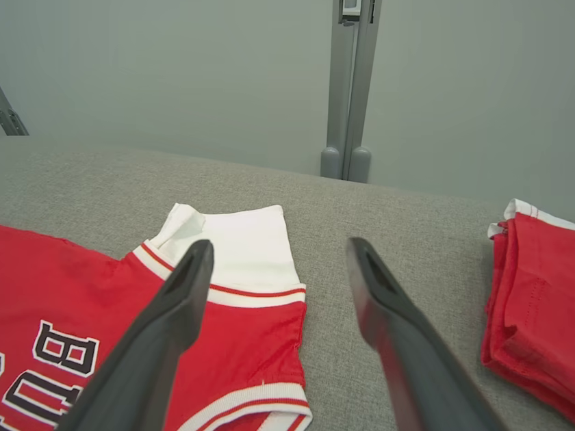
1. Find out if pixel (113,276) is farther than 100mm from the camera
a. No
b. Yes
b
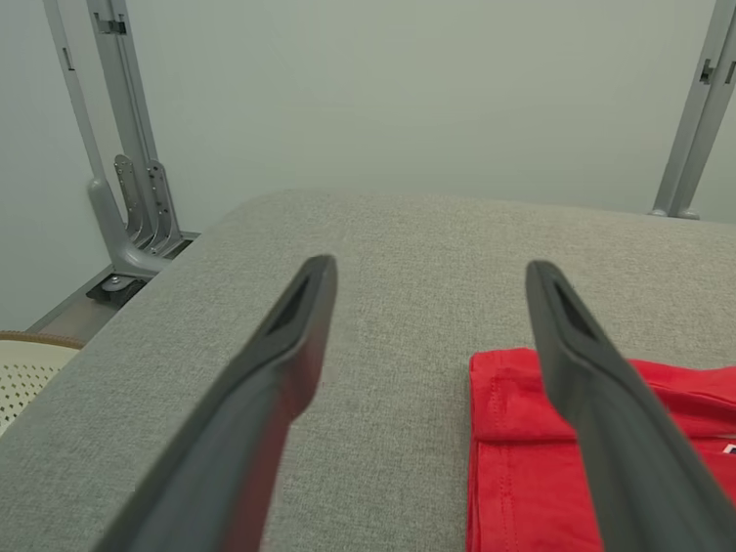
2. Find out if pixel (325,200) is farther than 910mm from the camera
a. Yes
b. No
b
